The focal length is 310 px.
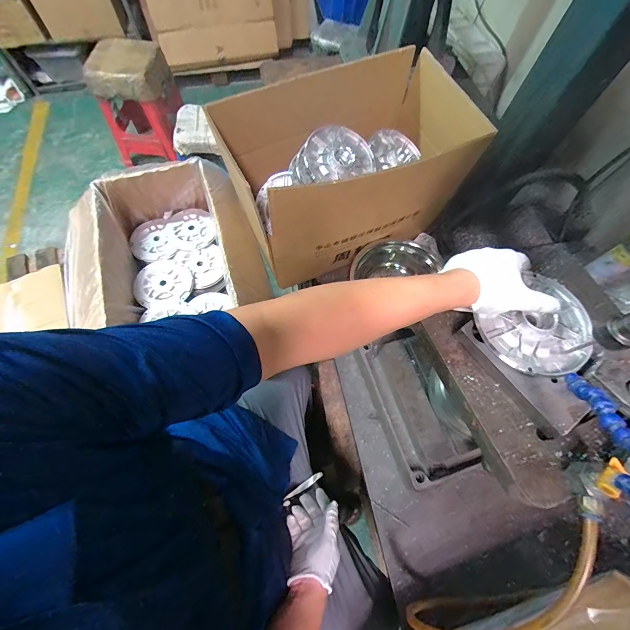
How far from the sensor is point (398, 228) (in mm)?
748

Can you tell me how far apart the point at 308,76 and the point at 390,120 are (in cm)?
23.4

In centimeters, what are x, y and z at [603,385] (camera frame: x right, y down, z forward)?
(31.3, 7.6, 34.0)

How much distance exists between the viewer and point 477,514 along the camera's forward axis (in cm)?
59.7

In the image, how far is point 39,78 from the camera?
6.228 ft

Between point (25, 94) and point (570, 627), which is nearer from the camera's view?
point (570, 627)

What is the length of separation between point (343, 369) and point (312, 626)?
0.412 m

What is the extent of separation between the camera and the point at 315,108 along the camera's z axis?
691 mm

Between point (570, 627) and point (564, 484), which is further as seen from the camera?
point (570, 627)

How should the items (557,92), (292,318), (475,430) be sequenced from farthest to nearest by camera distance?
(557,92), (475,430), (292,318)

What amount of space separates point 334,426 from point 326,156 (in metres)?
0.758

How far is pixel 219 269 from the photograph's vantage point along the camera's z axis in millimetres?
812

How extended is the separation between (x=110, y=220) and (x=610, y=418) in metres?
0.862

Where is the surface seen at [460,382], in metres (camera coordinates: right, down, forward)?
(0.176, 0.081, 0.378)

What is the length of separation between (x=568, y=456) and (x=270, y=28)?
246.1cm

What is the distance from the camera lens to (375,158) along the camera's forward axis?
0.602 metres

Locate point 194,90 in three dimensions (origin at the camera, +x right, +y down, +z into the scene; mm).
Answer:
(-752, -1405, 1960)

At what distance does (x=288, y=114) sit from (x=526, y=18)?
1.072 m

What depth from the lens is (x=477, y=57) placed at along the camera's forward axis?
119.0 centimetres

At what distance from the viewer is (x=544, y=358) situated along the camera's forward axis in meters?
0.363

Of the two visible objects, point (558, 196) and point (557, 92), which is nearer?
point (557, 92)

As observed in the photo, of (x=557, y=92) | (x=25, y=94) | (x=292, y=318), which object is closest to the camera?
(x=292, y=318)

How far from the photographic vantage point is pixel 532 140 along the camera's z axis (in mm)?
629
